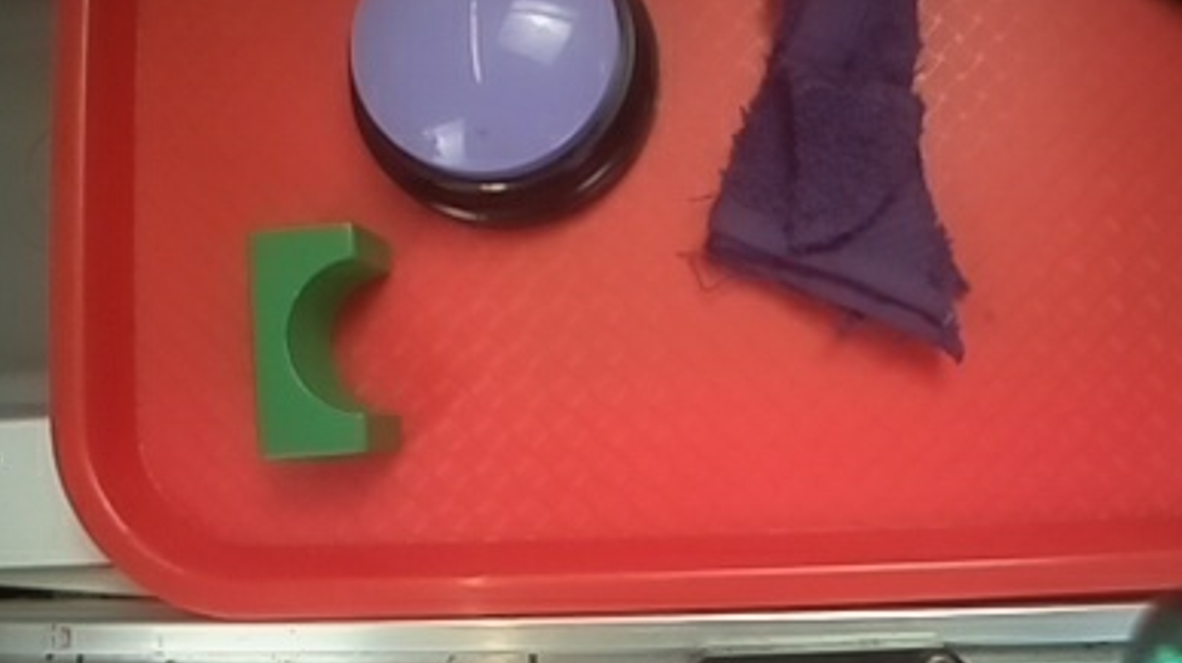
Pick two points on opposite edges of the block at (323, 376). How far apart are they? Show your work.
Physical size ≈ 5.8 cm
Edge pixels: (316, 228), (328, 457)
Apparent size = √((328 - 316)² + (457 - 228)²) = 229 px
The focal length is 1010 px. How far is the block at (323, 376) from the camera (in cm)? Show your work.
Depth = focal length · physical size / apparent size = 1010 · 5.8 / 229 = 25.6 cm
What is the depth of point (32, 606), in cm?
28.0
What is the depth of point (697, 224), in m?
0.286
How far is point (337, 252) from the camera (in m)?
0.254
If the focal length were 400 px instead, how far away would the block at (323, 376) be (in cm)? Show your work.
Depth = focal length · physical size / apparent size = 400 · 5.8 / 229 = 10.1 cm
